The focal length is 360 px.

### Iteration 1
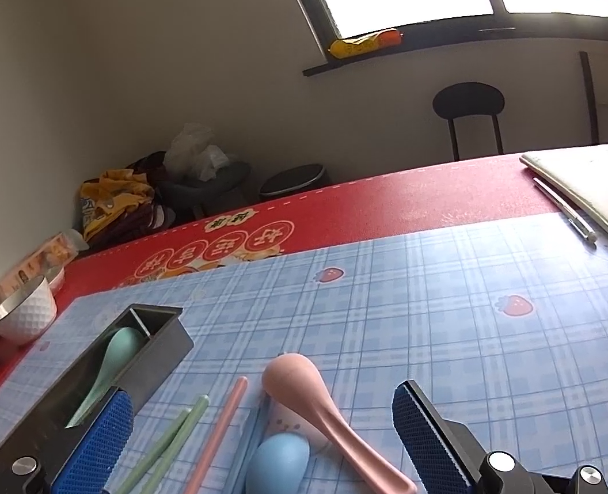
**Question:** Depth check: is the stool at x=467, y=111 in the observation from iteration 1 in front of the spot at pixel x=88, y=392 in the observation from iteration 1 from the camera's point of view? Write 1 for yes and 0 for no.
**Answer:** 0


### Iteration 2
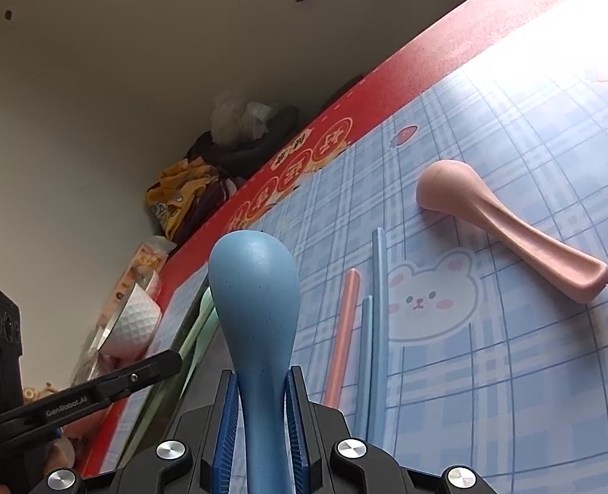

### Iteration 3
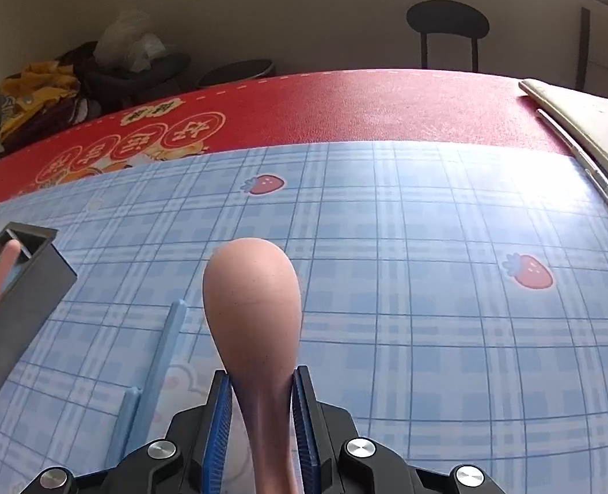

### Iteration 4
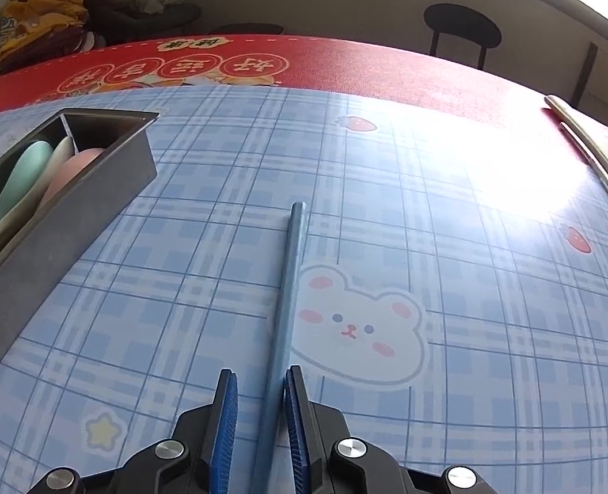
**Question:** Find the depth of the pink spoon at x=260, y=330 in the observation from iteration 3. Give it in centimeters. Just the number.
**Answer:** 11.0

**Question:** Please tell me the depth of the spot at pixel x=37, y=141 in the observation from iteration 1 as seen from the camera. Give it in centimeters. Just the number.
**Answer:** 90.2

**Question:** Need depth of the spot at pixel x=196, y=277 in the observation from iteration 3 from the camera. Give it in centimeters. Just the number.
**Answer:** 19.5

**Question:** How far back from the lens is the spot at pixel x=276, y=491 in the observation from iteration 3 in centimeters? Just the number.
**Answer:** 9.9

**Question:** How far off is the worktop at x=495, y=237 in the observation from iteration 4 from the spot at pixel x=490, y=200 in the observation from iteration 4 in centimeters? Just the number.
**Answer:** 3.6

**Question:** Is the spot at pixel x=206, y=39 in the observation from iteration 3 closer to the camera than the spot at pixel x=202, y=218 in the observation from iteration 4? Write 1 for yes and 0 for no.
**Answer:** 0

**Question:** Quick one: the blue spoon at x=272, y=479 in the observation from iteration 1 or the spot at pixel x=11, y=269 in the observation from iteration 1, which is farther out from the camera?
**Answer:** spot at pixel x=11, y=269 in the observation from iteration 1

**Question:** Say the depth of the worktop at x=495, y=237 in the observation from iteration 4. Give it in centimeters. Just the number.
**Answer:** 18.7

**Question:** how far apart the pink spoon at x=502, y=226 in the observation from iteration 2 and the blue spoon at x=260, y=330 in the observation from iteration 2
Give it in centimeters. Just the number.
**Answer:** 11.4

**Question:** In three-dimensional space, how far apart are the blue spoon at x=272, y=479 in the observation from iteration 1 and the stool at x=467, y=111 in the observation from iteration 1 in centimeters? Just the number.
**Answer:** 115.7

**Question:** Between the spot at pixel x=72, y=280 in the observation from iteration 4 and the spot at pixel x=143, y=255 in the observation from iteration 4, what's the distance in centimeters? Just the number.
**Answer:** 3.9

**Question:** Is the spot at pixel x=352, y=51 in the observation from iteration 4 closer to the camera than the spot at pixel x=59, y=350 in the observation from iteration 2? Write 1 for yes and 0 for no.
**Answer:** 1

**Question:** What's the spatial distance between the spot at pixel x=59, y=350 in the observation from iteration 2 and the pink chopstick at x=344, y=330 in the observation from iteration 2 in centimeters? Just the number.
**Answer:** 88.8

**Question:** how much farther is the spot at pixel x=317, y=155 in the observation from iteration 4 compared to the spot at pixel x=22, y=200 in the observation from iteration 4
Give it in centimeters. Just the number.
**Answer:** 7.1

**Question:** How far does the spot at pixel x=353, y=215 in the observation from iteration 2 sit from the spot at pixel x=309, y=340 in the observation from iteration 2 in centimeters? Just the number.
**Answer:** 10.7

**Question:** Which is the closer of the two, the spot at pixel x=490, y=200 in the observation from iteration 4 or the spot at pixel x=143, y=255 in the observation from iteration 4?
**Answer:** spot at pixel x=143, y=255 in the observation from iteration 4

